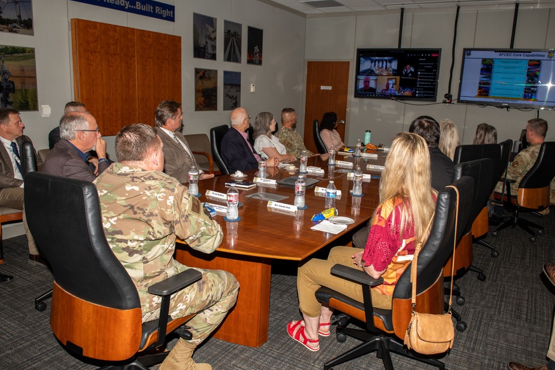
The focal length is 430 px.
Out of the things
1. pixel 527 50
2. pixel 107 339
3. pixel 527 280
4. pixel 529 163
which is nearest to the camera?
pixel 107 339

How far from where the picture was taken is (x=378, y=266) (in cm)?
206

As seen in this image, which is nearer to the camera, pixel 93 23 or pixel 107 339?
pixel 107 339

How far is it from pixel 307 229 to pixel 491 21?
6925 millimetres

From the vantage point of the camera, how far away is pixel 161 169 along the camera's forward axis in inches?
86.7

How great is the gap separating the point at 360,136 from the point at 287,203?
6453 millimetres

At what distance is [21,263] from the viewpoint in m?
3.94

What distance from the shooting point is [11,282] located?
3537 mm

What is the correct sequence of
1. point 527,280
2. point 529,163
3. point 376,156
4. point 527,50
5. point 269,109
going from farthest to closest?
point 269,109 > point 527,50 > point 376,156 > point 529,163 > point 527,280

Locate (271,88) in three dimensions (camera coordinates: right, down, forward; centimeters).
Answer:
(-12, -192, 867)

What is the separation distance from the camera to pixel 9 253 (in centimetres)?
416

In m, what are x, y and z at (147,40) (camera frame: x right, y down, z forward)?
(-1.76, -1.95, 5.89)

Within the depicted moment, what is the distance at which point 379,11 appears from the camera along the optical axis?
8513 mm

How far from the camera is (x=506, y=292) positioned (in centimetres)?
363

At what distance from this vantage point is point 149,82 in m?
5.99

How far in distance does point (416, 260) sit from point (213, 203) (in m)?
1.52

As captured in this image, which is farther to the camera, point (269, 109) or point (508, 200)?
point (269, 109)

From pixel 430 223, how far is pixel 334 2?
6.96 m

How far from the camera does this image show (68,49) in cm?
512

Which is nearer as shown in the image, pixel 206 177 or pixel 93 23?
pixel 206 177

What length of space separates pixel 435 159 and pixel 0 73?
4.37 metres

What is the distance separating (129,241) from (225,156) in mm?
2814

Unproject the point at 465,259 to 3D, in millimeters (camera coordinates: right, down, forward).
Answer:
(1369, 543, 3116)
